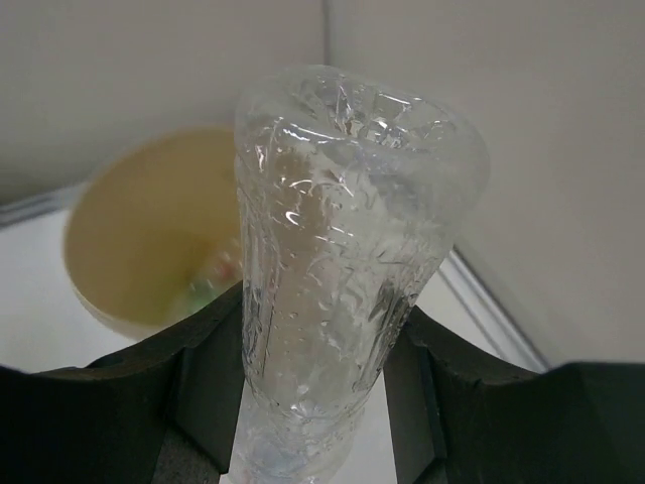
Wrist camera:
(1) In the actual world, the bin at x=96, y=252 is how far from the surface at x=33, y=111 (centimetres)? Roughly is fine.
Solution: 40
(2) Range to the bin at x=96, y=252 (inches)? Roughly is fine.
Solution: 15
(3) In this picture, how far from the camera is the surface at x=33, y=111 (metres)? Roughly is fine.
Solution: 0.62
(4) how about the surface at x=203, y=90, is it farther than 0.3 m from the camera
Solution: yes
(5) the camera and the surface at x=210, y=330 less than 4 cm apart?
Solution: no
